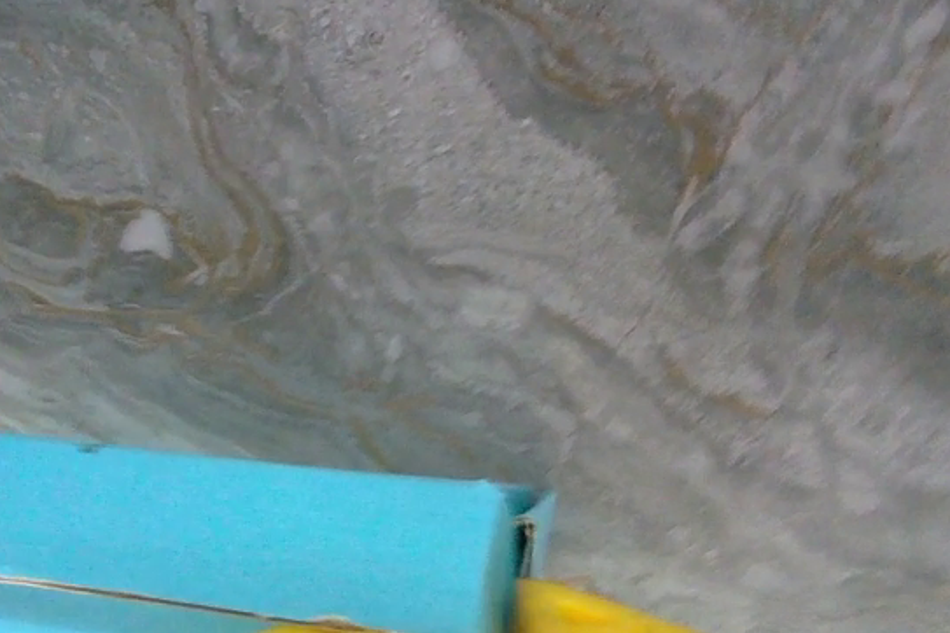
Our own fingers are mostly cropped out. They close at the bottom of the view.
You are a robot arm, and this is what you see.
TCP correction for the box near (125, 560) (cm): 4.4 to the left and 1.0 up
